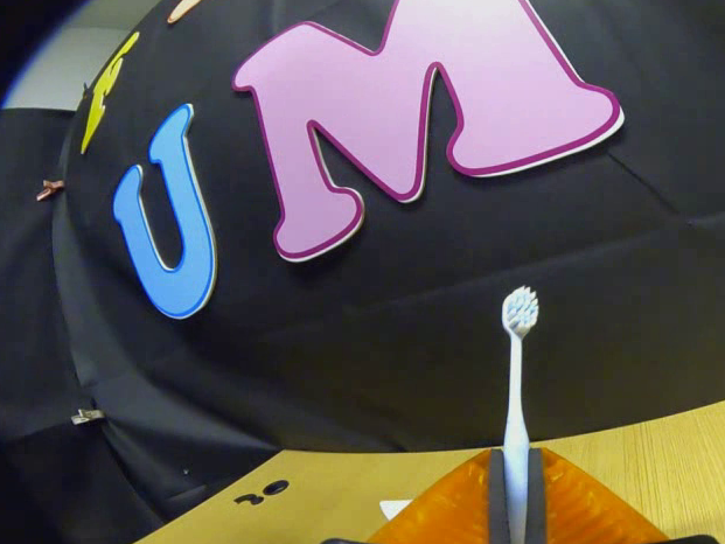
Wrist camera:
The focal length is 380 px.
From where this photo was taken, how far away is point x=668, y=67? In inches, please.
About 7.4in from the camera.

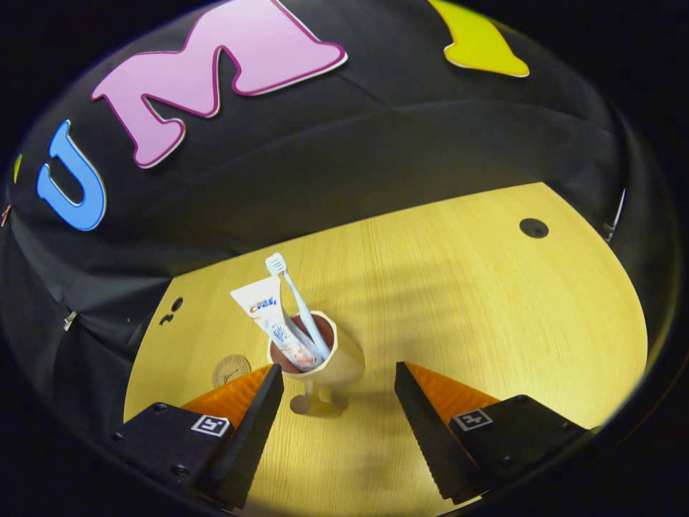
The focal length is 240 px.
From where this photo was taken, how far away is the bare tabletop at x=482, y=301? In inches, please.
About 10.5in from the camera.

